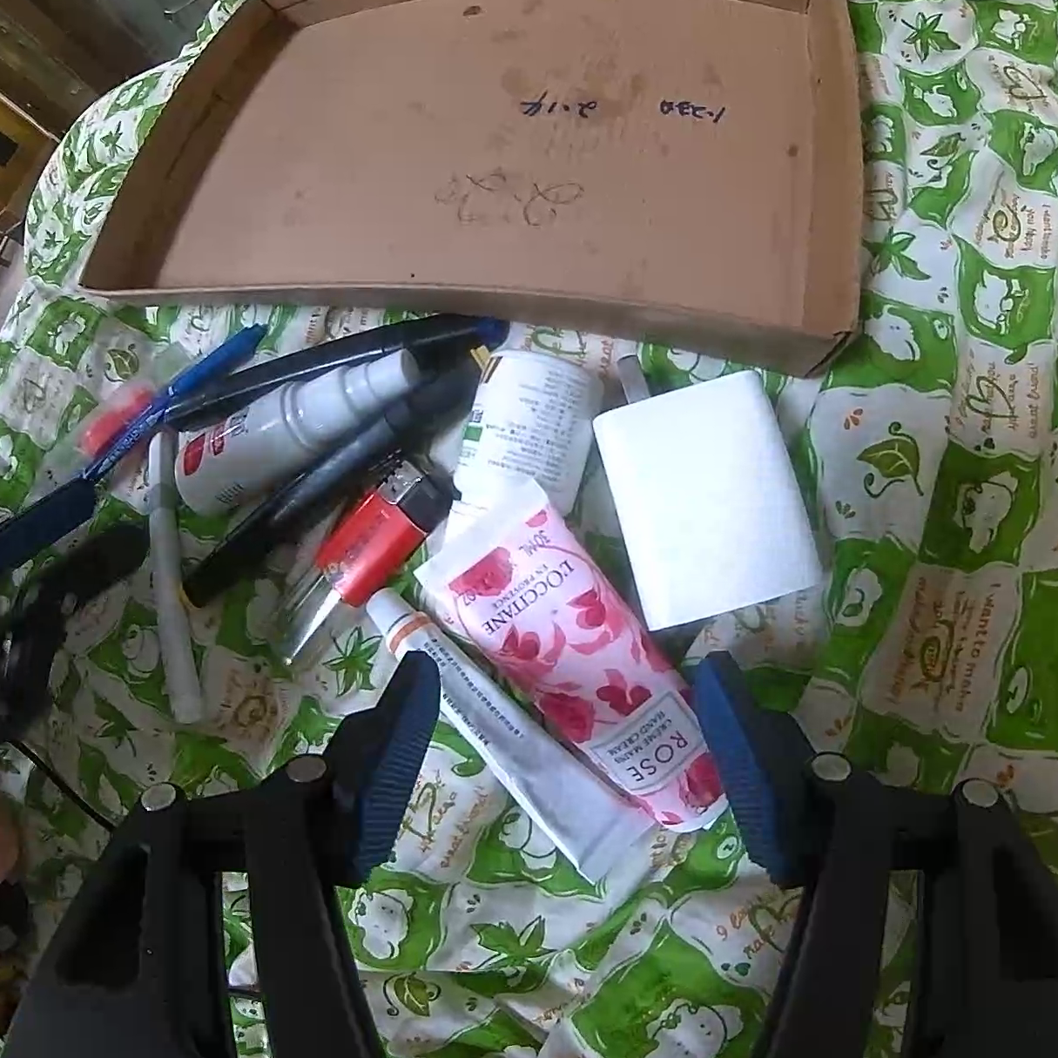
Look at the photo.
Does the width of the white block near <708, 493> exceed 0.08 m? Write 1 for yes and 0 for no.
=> 0
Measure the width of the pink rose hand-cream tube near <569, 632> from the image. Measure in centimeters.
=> 3.4 cm
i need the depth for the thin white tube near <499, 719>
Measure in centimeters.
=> 13.7 cm
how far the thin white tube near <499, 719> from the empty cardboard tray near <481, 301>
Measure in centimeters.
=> 11.3 cm
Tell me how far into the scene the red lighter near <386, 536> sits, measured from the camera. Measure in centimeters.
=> 15.6 cm
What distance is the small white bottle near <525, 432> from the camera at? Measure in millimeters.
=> 130 mm
